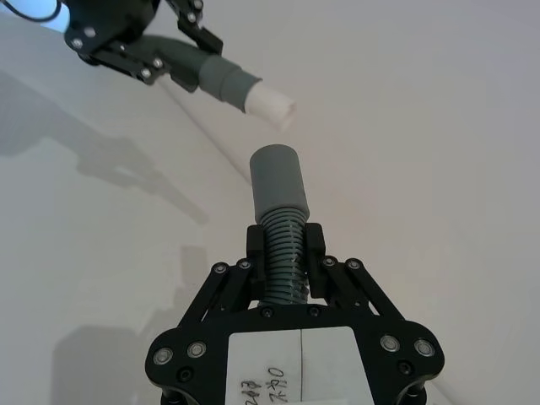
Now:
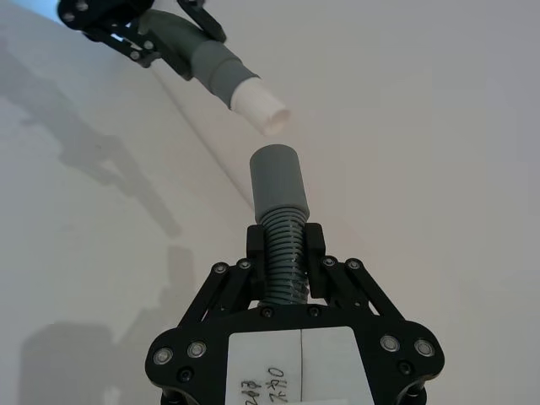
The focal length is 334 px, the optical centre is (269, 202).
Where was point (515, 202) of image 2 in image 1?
[516, 171]
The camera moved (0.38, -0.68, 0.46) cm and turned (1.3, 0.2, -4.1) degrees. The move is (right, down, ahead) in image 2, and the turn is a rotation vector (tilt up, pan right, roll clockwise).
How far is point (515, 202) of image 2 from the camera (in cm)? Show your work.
Match in image 1: (516, 171)
Lens distortion: small
Corrected for the turn = (516, 171) rotated by (-1.3, -0.2, 4.1) degrees = (515, 196)
Shift in y = 196 − 202 = -6 px, too small to triangulate
Estimated depth ≈ 35.9 cm
